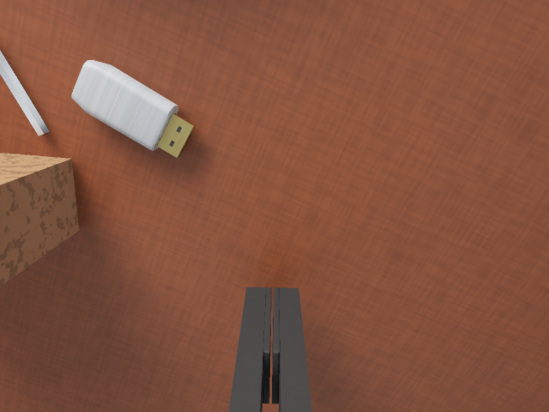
Report the depth value at the plug at 131,108.
A: 0.433 metres
B: 0.135 metres
C: 0.241 metres
B
Please give distance of pixel 229,281 from pixel 545,159.
A: 0.136 metres
B: 0.435 metres
C: 0.200 metres
D: 0.295 metres
A
Does pixel 539,81 appear deeper in the image than pixel 46,382?
A: Yes
B: No
B
i need the depth for pixel 229,281
A: 0.167 metres
B: 0.090 metres
C: 0.049 metres
D: 0.311 metres
A
Does pixel 530,3 fall at a range of less than 0.06 metres from the camera?
A: No
B: Yes
A
If you stretched a string from the plug at 131,108 straight to pixel 539,14, how long would it be?
A: 0.531 metres
B: 0.144 metres
C: 0.277 metres
D: 0.075 metres
B
Guess how far pixel 409,176 is from the lens.
A: 0.148 metres
B: 0.069 metres
A
More than 0.07 metres between the camera and pixel 545,159?
A: Yes
B: No
A
